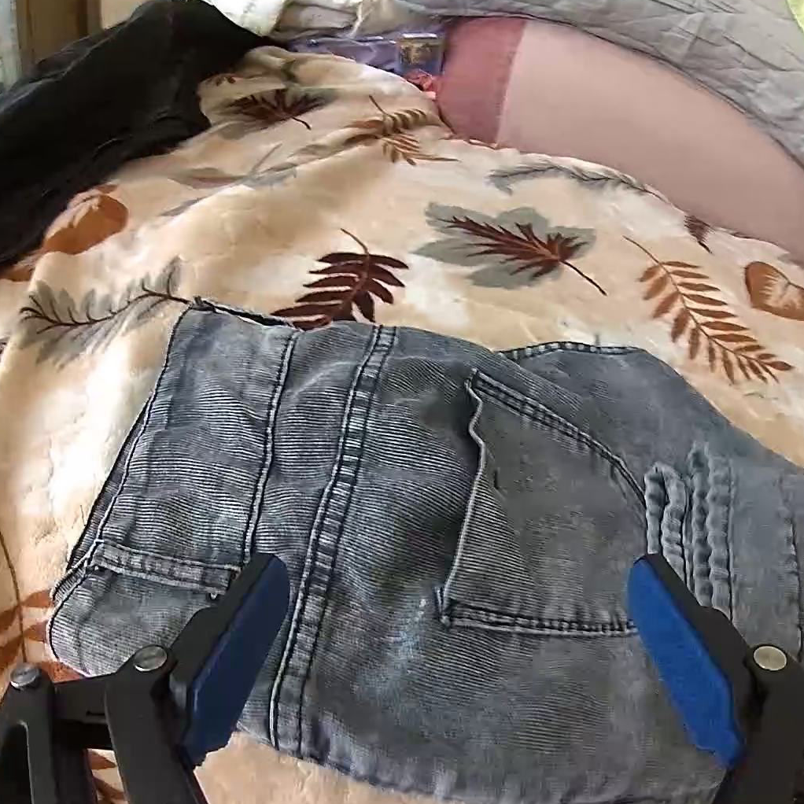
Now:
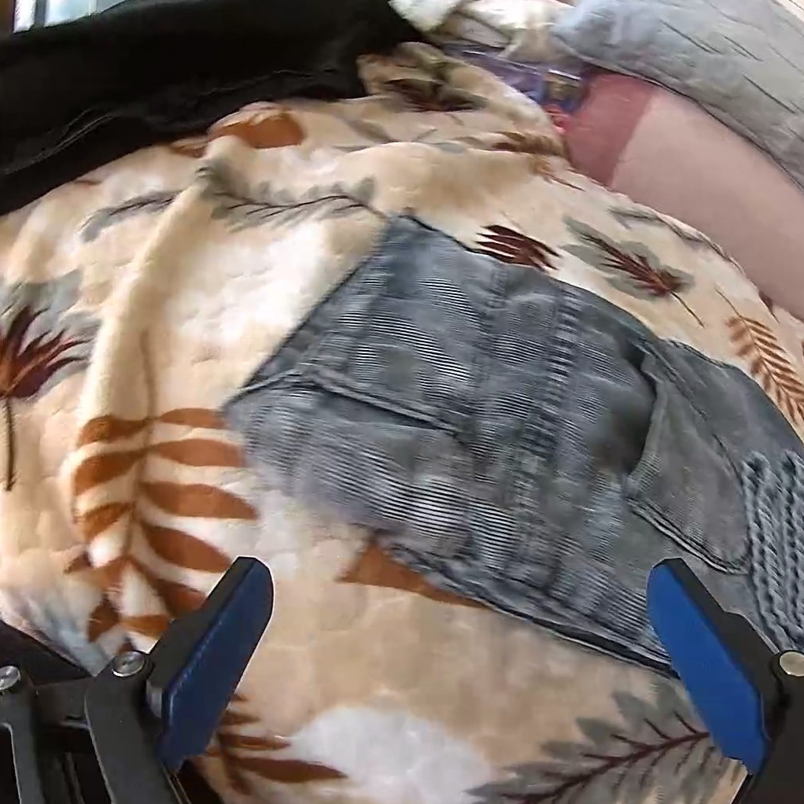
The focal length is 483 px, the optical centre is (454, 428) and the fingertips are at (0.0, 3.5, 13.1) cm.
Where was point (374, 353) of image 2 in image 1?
[154, 509]
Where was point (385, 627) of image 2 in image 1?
[225, 764]
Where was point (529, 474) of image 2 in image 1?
[310, 622]
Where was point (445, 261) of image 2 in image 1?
[222, 362]
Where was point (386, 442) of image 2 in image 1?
[153, 633]
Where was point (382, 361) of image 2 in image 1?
[161, 517]
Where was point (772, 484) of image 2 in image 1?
[680, 497]
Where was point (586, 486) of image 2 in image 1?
[386, 611]
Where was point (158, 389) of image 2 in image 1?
[18, 576]
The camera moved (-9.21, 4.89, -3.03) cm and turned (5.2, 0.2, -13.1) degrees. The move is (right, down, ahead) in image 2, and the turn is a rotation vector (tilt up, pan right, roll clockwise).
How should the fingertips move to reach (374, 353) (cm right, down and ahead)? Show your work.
Same point in image 1: (154, 509)
Lens distortion: too large to triangulate
Depth ~ 18.9 cm
Right of the camera = (x - centre x) * depth / focal length = (374 - 454) * 18.9 / 483 = -3.1 cm
Down from the camera = (y - centre y) * depth / focal length = (353 - 428) * 18.9 / 483 = -2.9 cm
From the fingertips = (right, down, depth) - fingertips = (-3.1, -2.9, 18.9) - (0.0, 3.5, 13.1) = (-3.1, -6.4, 5.8) cm
Between the fingers? no
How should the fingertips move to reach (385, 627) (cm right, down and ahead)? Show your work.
Same point in image 1: (225, 764)
Lens distortion: too large to triangulate
Depth ~ 15.5 cm
Right of the camera ~ -2.4 cm
Down from the camera ~ 6.8 cm
From the fingertips = (right, down, depth) - fingertips = (-2.4, 6.8, 15.5) - (0.0, 3.5, 13.1) = (-2.4, 3.3, 2.4) cm
Between the fingers? no
